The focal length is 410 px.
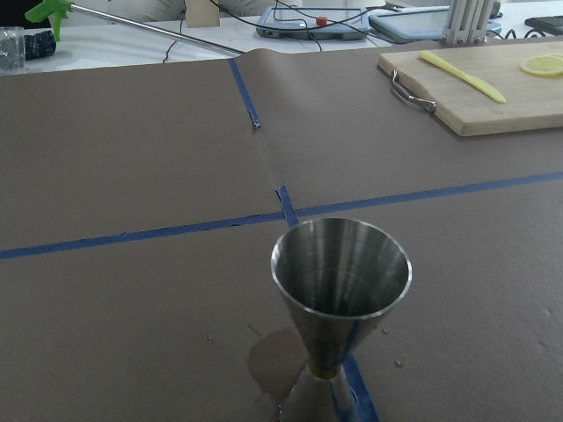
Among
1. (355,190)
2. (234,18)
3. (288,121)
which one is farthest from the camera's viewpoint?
(234,18)

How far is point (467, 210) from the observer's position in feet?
1.138

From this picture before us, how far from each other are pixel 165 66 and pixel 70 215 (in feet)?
1.169

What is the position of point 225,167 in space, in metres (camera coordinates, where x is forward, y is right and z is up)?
(0.401, -0.055, 0.045)

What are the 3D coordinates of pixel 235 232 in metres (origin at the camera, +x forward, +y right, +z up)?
(0.326, -0.037, -0.015)

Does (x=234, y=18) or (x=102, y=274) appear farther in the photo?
(x=234, y=18)

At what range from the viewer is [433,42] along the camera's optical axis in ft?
2.263

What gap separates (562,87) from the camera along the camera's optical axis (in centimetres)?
51.3

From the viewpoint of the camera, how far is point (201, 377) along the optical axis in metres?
0.231

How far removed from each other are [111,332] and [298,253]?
160mm

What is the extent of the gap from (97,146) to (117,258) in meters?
0.181

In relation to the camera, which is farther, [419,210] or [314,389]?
[419,210]

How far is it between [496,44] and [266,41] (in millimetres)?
573

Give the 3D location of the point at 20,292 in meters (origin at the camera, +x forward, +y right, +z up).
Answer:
(0.280, -0.179, -0.054)

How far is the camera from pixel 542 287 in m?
0.281

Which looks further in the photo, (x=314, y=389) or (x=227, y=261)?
(x=227, y=261)

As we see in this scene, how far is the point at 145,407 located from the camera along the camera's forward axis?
218mm

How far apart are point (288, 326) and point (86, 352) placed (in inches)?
4.82

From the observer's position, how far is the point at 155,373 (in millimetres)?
234

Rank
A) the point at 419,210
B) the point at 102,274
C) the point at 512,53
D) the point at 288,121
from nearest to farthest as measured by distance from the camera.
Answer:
the point at 102,274 < the point at 419,210 < the point at 288,121 < the point at 512,53

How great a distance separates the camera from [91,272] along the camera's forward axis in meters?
0.294

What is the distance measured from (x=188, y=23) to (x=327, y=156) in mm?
927

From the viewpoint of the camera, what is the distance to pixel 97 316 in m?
0.264
